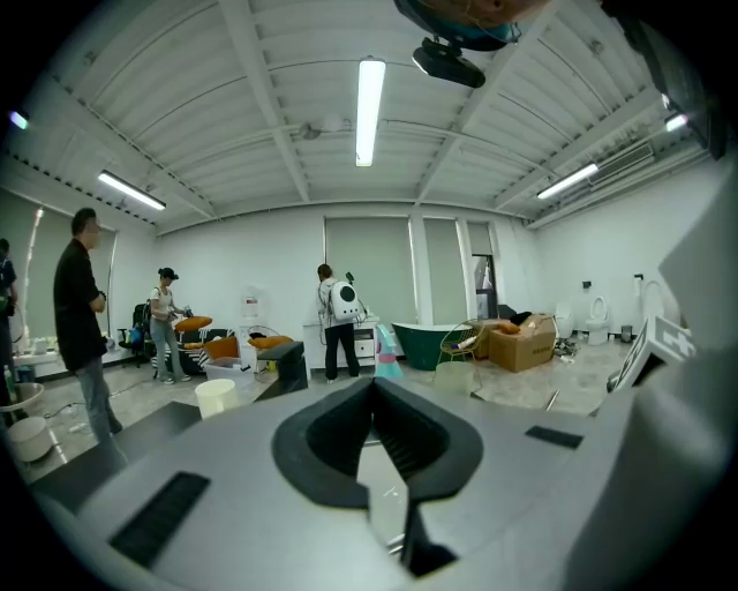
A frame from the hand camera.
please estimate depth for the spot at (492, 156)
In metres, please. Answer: It's about 1.73 m away.
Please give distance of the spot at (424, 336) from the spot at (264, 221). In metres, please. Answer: Around 3.23 m, point to point.
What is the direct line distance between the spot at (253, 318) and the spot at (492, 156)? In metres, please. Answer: They're about 4.29 m apart.
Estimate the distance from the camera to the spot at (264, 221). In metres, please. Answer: About 2.70 m from the camera.
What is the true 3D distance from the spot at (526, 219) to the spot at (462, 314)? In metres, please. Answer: ~2.88 m
